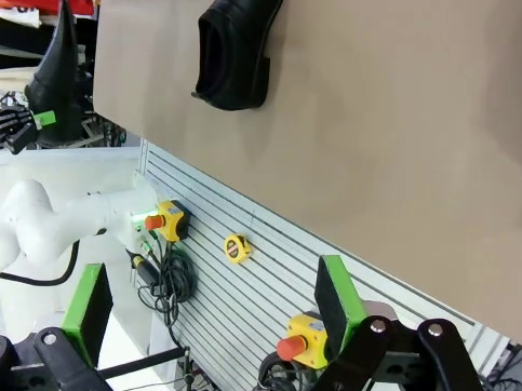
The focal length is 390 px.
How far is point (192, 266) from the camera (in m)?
0.987
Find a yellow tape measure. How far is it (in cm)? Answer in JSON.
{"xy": [236, 248], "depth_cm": 80.2}
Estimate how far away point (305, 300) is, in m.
0.676
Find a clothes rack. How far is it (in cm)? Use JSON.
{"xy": [2, 9], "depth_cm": 160.9}
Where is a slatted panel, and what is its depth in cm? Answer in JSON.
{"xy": [293, 246], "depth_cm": 70.0}
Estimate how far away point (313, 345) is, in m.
0.584
